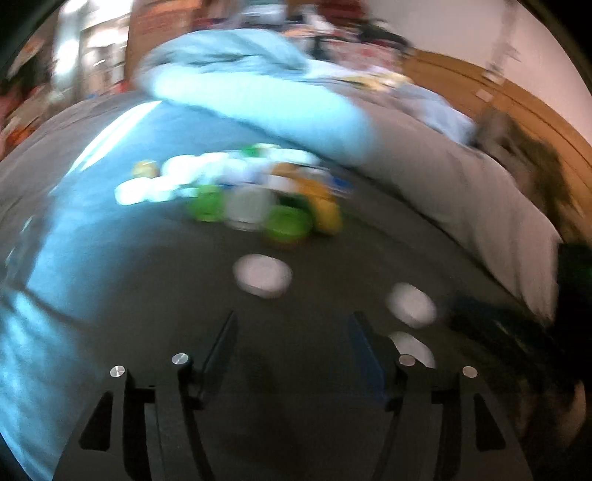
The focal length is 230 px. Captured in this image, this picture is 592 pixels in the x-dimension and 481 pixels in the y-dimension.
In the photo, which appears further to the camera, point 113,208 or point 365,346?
point 113,208

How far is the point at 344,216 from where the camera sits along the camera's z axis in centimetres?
23.0

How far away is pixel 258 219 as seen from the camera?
0.614 feet

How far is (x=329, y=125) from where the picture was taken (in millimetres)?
300

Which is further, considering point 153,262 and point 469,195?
point 469,195

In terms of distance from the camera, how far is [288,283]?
6.28 inches

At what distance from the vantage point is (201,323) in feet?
0.41

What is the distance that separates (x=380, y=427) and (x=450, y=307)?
0.442 ft

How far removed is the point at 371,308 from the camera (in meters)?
0.16

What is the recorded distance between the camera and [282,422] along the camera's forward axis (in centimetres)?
9.5

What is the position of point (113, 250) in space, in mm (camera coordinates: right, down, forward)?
(-140, -4, 138)

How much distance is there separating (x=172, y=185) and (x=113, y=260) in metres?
0.09

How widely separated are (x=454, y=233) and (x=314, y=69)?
80.9 centimetres

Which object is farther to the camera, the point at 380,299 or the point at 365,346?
the point at 380,299

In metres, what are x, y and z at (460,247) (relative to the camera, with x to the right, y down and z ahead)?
(0.226, -0.011, 0.246)

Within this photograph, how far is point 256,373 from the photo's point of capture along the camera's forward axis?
0.369 feet

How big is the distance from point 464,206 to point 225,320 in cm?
30.0
